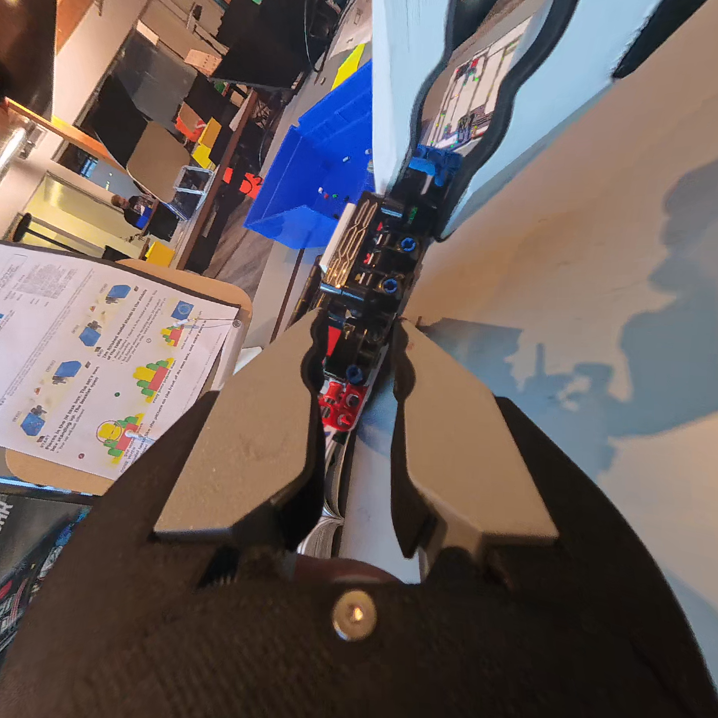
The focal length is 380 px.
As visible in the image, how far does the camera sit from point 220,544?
0.063m

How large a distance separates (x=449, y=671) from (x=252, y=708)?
0.023 meters

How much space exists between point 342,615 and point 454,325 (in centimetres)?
30.4

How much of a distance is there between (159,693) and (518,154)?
0.140m

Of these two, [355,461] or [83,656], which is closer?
[83,656]

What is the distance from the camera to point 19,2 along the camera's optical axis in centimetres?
400.6

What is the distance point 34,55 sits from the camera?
4.572 meters

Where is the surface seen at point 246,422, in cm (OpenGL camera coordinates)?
(-2.5, -1.4, -8.5)

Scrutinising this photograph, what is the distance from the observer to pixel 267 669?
46 millimetres

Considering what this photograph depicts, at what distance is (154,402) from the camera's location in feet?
1.724

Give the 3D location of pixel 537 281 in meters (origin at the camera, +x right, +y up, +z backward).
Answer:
(0.137, 0.060, -0.288)

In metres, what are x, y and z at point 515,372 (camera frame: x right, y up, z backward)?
(0.113, -0.010, -0.274)

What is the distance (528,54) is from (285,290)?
2.007 ft

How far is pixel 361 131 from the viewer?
0.600 metres

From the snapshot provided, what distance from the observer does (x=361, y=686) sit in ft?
0.146

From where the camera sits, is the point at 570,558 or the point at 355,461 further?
the point at 355,461

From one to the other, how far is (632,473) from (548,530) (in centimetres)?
17.9

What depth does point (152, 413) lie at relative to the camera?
1.707ft

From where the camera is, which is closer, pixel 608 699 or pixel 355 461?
pixel 608 699

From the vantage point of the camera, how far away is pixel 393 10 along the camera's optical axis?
9.5 centimetres

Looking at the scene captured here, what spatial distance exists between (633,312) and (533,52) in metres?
0.183
